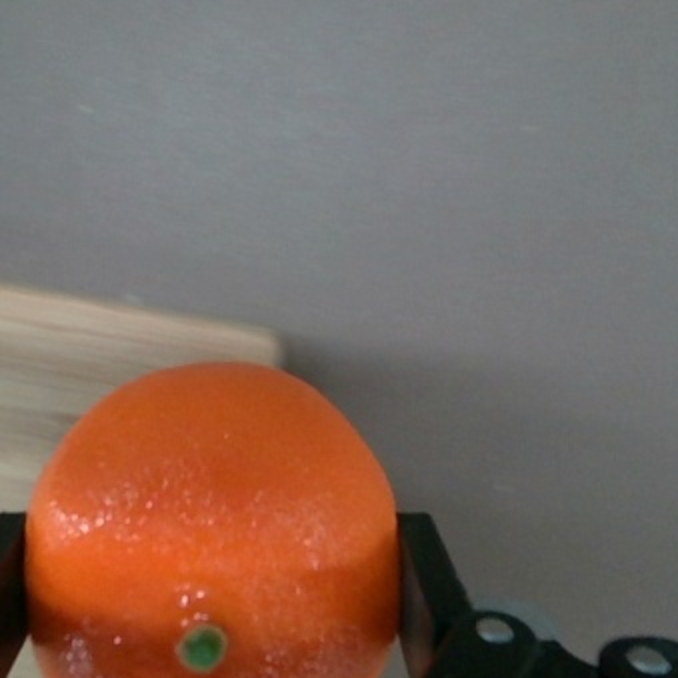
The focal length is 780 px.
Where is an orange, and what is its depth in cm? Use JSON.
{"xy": [213, 533], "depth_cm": 13.3}
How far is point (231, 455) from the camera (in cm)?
14.2
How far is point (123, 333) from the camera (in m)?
0.239
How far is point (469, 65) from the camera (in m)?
0.253
